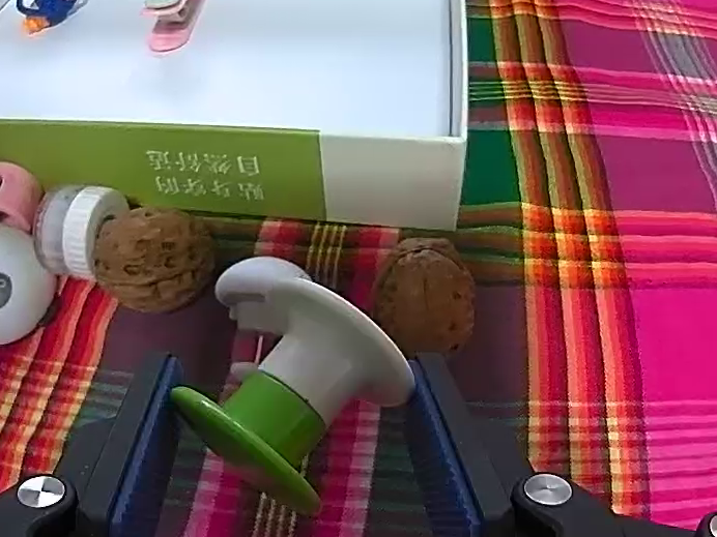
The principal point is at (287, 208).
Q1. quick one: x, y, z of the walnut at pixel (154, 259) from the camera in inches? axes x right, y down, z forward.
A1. [-1.3, 0.5, 6.1]

